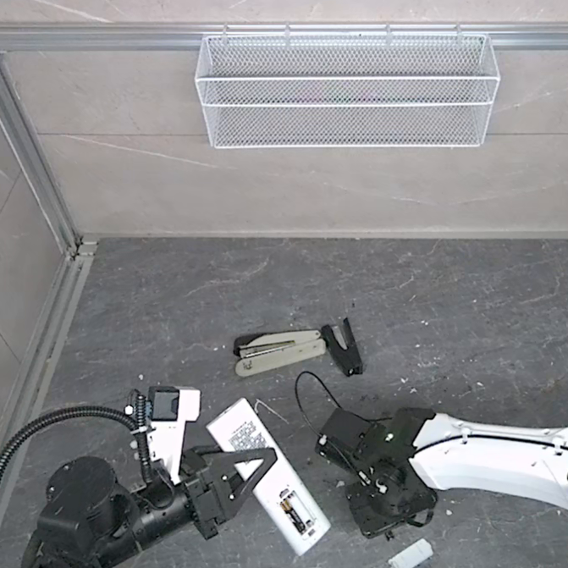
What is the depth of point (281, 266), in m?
1.192
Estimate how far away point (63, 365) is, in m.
1.050
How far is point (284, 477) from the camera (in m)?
0.669
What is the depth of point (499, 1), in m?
0.909
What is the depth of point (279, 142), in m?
0.962
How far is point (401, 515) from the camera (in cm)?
75.4
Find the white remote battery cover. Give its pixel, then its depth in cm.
(413, 555), 84.6 cm
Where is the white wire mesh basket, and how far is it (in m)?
(249, 99), 0.898 m
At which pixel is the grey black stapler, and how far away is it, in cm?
(258, 351), 103.0 cm
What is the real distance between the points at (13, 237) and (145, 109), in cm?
32.1
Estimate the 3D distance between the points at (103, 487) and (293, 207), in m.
0.763
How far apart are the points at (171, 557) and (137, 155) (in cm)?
68.0
